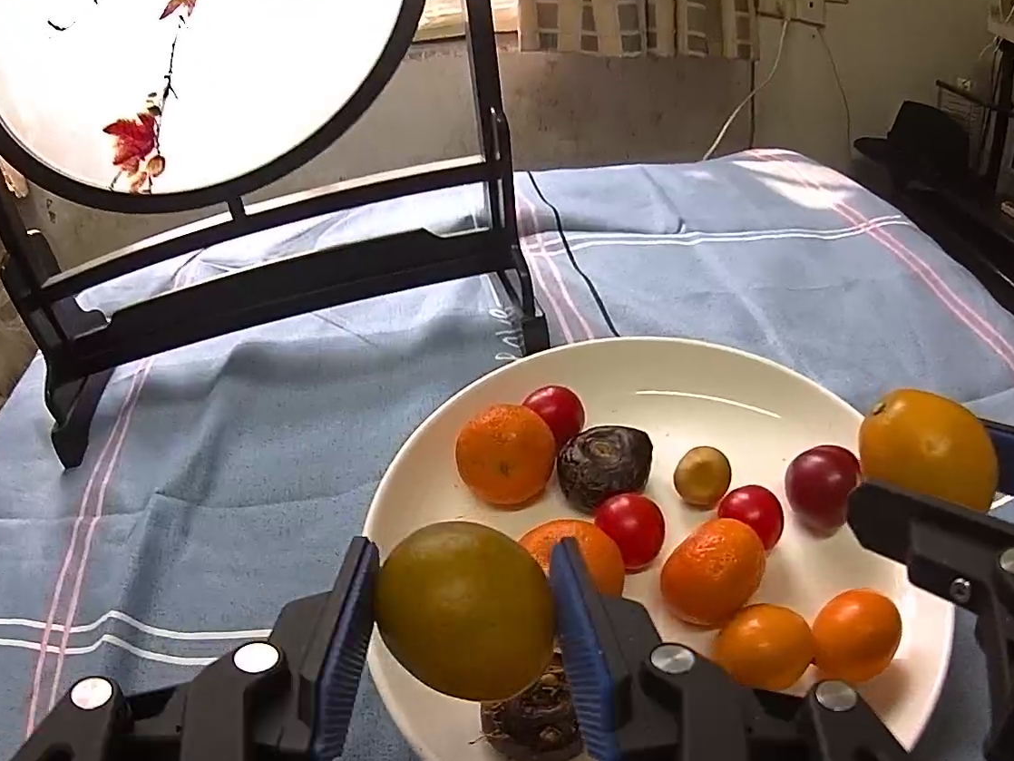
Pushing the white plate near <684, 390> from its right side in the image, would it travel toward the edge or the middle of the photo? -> The middle
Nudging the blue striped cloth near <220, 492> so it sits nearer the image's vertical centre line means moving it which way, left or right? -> Right
